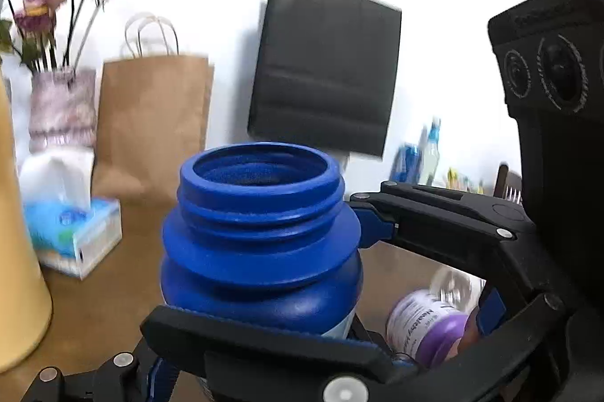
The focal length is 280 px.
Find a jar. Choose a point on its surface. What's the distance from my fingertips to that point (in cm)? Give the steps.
Where the fingertips would meet: pixel (261, 307), depth ≈ 13.1 cm
Jar: pixel (262, 235), depth ≈ 6.3 cm
Forward = object depth - fingertip depth = 6.3 - 13.1 = -6.8 cm
Right of the fingertips ≈ 0.0 cm
Down from the fingertips ≈ -3.5 cm
Straight-line distance = √(forward² + right² + down²) = √((-6.8)² + 0.0² + (-3.5)²) = 7.6 cm
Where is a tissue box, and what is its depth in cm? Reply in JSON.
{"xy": [71, 239], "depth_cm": 23.3}
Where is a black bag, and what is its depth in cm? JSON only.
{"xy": [326, 66], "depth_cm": 38.9}
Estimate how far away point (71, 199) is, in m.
0.261
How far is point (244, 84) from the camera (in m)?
0.485
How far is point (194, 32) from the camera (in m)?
0.403
